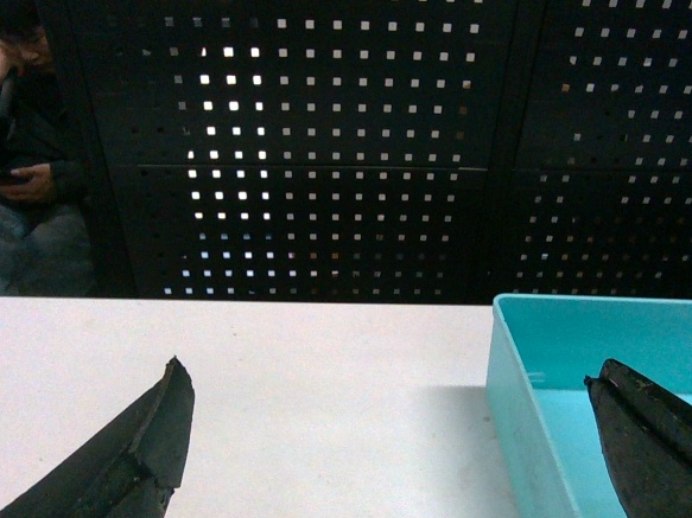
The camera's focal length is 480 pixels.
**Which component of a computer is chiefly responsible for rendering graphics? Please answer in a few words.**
The graphics processing unit (GPU)

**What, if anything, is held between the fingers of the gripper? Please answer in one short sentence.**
The gripper is not holding anything between its fingers.

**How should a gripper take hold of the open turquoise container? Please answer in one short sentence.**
It should grasp the container gently by one of its upright walls and keep it level.

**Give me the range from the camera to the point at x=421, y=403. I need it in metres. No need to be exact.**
0.43

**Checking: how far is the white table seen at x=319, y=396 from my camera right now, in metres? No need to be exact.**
0.43

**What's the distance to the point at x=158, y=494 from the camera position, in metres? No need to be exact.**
0.08

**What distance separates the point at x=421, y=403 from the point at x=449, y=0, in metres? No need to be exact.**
0.52

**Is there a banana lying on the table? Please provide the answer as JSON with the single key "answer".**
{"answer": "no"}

